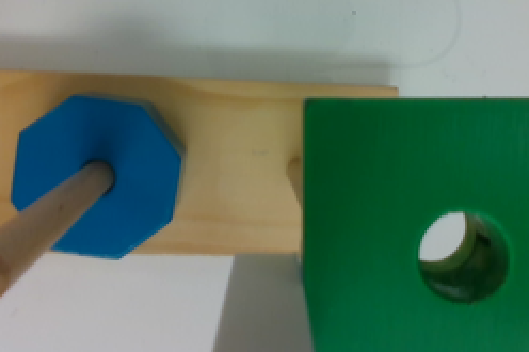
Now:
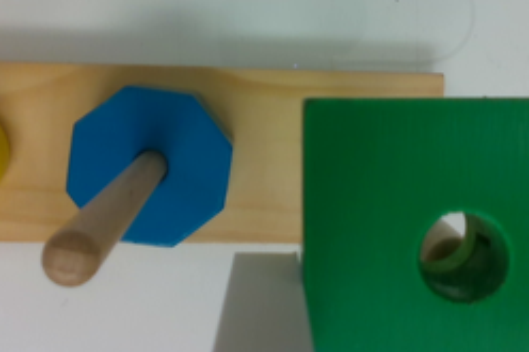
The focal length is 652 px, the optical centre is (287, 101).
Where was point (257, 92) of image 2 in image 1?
[210, 103]
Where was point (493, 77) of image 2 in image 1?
[449, 92]
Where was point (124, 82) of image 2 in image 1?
[76, 90]
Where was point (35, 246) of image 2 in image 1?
out of view
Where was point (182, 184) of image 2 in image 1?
[129, 195]
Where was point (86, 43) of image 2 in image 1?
[39, 50]
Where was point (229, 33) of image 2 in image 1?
[185, 42]
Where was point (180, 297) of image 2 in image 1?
[131, 308]
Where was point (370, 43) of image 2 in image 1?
[327, 55]
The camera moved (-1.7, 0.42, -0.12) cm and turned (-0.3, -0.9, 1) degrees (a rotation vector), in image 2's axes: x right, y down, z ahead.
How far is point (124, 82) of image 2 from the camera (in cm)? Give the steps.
Same point in image 1: (76, 90)
Lens distortion: small
With the camera's turn undone = (76, 90) rotated by (0.3, 0.9, -1) degrees = (87, 90)
Disparity in x = 87 - 124 = -37 px
Pixels from centre = 87 - 287 = -200 px
Depth = (focal length * move right - pixels from centre * move ahead) / disparity = (652 * (-1.7) - (-200) * (-0.12)) / (-37) = (-1108.4 - 24) / (-37) = -1132.4 / (-37) = 30.6 cm
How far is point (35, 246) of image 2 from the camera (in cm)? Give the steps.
Same point in image 1: out of view, so can't triangulate
Depth by eye: about 33.3 cm
